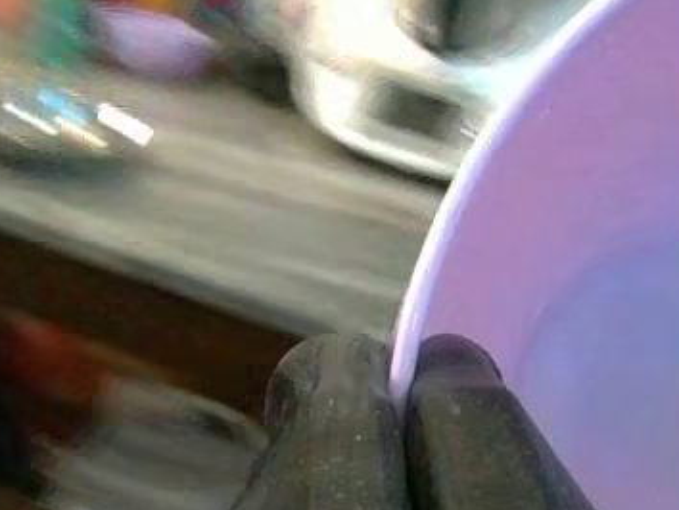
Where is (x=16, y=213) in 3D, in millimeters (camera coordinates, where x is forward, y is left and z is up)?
(494, 207, 26)

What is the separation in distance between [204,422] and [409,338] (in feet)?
3.230

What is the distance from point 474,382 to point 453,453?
0.042 feet

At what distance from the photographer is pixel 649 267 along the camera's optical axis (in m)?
0.132

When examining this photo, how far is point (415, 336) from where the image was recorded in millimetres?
86

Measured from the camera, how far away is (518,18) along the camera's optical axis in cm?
82.3

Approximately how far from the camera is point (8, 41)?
87.1cm

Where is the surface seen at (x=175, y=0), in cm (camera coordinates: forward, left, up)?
(110.0, 22.8, 35.0)

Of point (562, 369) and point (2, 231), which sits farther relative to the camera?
point (2, 231)

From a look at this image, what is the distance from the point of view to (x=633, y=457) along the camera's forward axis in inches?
5.28

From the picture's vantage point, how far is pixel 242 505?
65mm

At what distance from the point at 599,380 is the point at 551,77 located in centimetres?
6.6

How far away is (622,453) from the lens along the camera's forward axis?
0.134 meters

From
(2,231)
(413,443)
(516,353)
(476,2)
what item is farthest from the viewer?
(476,2)

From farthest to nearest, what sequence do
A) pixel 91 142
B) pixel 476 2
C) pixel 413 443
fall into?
pixel 476 2 > pixel 91 142 > pixel 413 443

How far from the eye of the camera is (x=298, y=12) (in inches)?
41.55

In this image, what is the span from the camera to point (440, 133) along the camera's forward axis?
0.804 meters

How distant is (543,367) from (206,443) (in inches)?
37.48

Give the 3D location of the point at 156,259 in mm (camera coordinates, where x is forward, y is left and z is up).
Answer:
(475, 113, -3)

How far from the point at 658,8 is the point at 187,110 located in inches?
32.45

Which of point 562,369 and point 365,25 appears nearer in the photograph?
point 562,369
